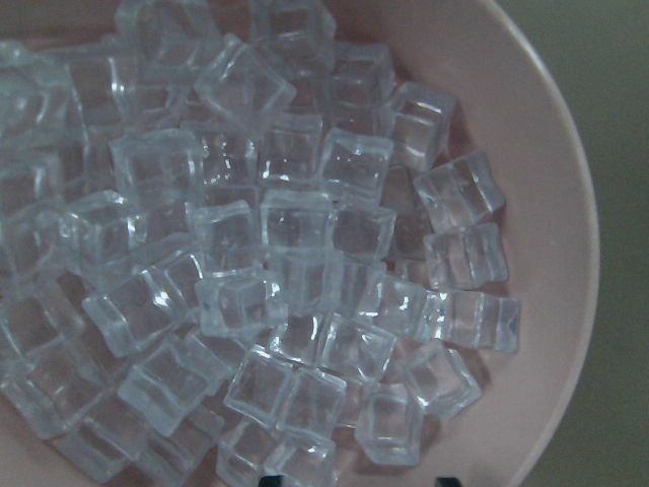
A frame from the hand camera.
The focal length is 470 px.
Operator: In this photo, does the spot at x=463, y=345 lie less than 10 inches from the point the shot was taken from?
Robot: Yes.
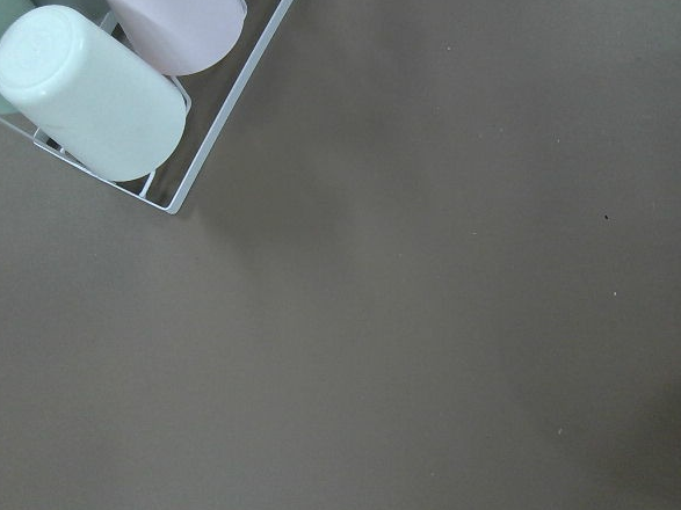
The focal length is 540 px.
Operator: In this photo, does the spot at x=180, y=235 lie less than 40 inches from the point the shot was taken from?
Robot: Yes.
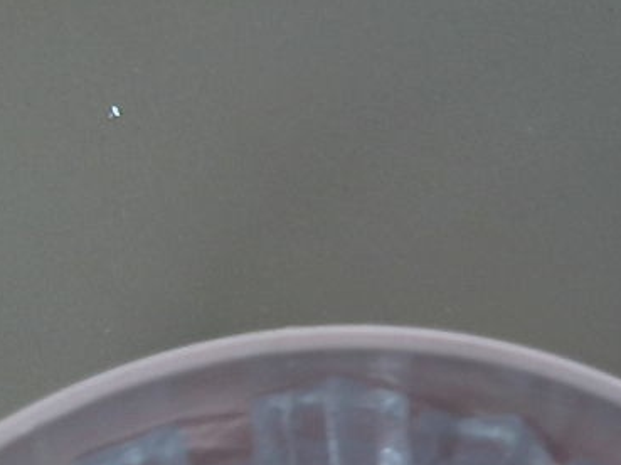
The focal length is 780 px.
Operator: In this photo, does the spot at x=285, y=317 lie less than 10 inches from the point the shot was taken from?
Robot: Yes.
